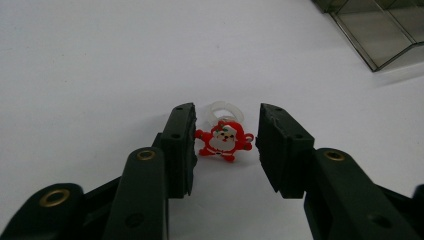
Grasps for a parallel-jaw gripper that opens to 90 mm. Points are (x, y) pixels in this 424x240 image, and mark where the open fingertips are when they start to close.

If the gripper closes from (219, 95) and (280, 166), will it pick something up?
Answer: No

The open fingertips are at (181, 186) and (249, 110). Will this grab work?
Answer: Yes

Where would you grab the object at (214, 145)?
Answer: [[214, 175], [225, 115]]

